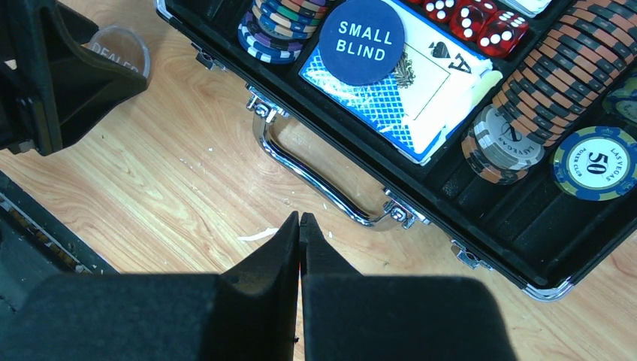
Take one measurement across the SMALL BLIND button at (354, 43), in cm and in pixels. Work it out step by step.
Real size ≈ 4.8 cm
Edges: (318, 43), (404, 43)
Apparent size = 404 − 318 = 86 px
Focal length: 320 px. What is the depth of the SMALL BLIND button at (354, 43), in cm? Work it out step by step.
Distance = focal length × real size / apparent size = 320 × 4.8 / 86 = 17.9 cm
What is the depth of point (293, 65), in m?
0.197
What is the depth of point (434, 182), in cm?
19.1
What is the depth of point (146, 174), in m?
0.256
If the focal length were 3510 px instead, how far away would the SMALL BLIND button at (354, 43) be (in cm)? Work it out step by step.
Distance = focal length × real size / apparent size = 3510 × 4.8 / 86 = 195.9 cm
